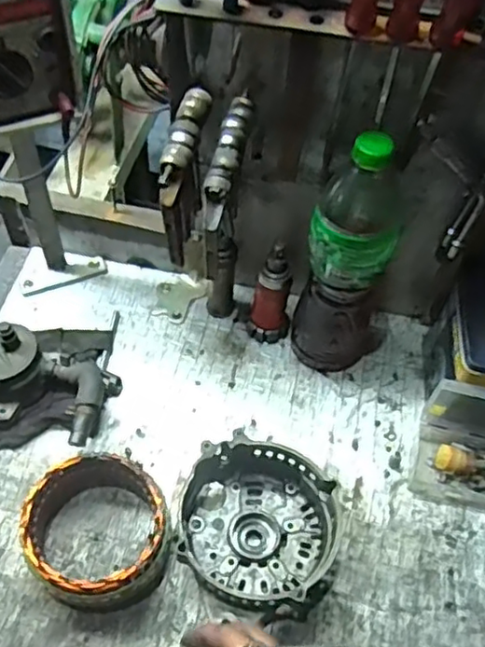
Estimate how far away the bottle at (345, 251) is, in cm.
62.2
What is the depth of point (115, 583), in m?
0.559
